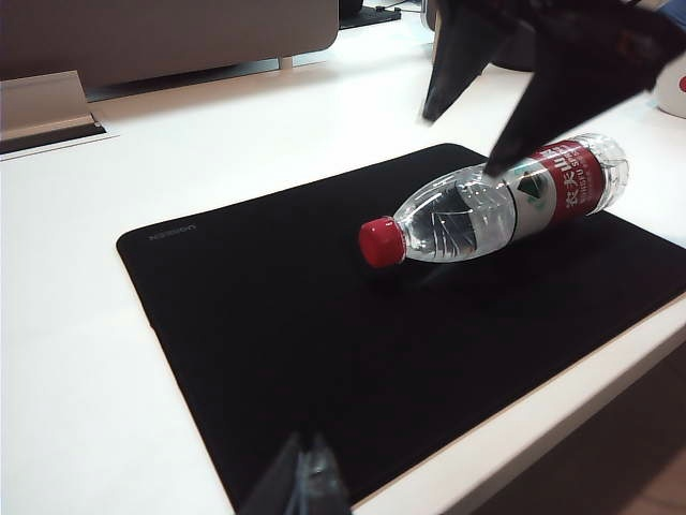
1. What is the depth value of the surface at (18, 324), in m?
I'd estimate 0.311 m.
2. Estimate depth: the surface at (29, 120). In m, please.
I'd estimate 0.601 m.
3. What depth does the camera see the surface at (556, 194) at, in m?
0.352 m or so.
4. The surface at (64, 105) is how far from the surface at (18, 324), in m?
approx 0.412 m
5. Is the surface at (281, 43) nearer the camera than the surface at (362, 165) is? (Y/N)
N.
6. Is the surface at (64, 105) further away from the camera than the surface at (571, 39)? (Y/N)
Y.
